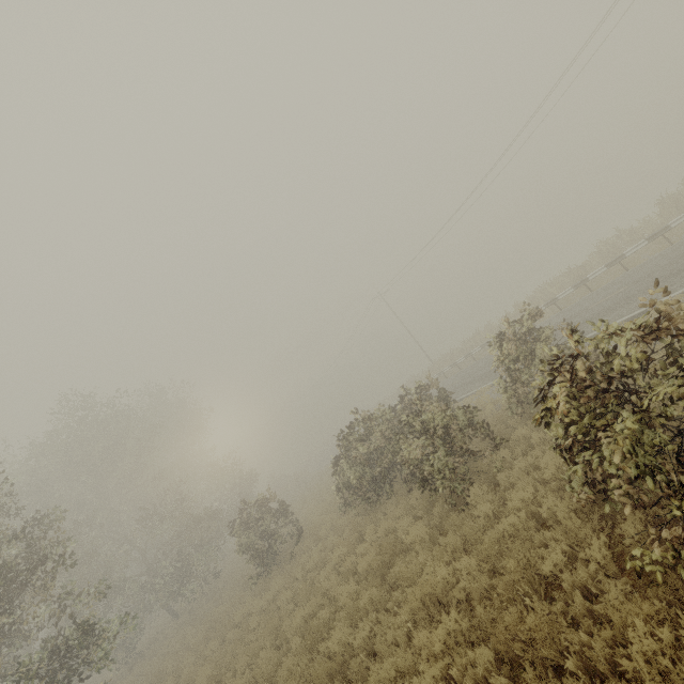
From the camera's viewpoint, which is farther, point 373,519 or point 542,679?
point 373,519

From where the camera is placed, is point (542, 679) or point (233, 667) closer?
point (542, 679)

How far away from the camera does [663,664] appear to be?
324 centimetres

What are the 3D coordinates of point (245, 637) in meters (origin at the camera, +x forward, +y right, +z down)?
(12.12, -3.43, 10.48)

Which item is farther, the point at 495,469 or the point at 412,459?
the point at 412,459

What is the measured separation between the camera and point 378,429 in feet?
43.7

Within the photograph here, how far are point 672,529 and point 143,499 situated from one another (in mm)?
32849

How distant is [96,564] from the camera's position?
21.5m

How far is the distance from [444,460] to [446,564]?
2.40 metres

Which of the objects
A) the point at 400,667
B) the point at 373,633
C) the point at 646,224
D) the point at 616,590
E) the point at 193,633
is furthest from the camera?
the point at 646,224

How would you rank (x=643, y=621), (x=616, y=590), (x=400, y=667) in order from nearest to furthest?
(x=643, y=621)
(x=616, y=590)
(x=400, y=667)

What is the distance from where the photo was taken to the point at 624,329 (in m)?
4.34

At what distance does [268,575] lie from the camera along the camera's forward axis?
52.7 ft

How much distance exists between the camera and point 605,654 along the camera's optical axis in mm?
3895

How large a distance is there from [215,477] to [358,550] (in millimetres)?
26462

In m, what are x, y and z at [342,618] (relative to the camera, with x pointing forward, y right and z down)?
(8.30, 0.01, 6.71)

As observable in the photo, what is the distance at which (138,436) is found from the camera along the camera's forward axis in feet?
80.6

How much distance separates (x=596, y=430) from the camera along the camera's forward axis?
4406 millimetres

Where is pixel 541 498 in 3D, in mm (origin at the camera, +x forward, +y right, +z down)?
(7004, 4082, 3206)

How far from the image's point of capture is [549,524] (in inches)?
246

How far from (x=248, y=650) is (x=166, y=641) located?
12501 mm
